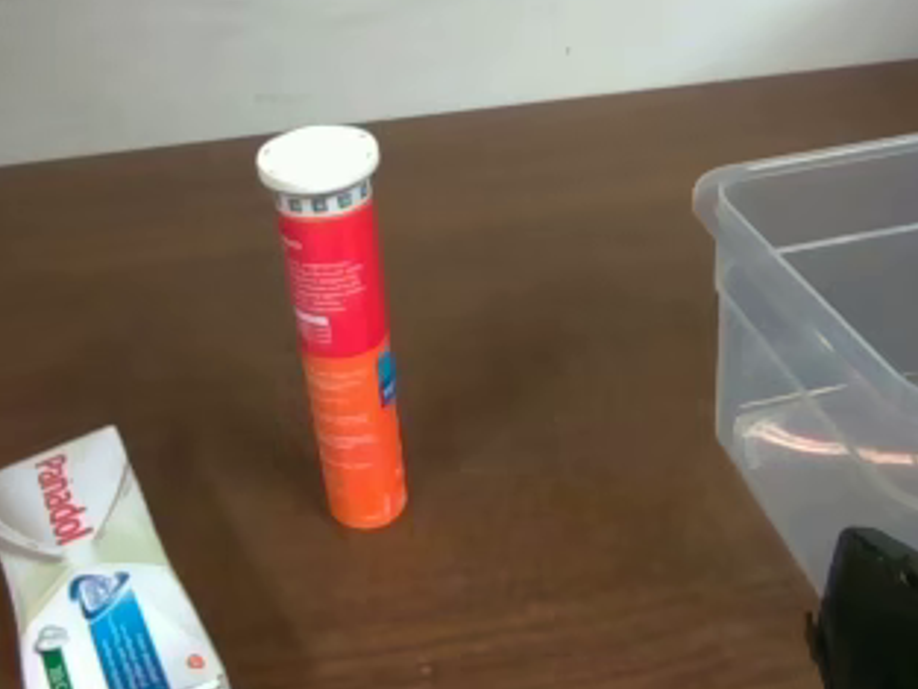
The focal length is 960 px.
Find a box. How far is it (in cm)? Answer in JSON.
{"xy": [121, 669], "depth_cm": 24.9}
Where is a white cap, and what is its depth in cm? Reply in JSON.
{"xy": [318, 159], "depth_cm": 26.7}
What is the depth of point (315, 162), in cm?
26.6
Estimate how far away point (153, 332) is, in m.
0.446
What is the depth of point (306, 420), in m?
0.379
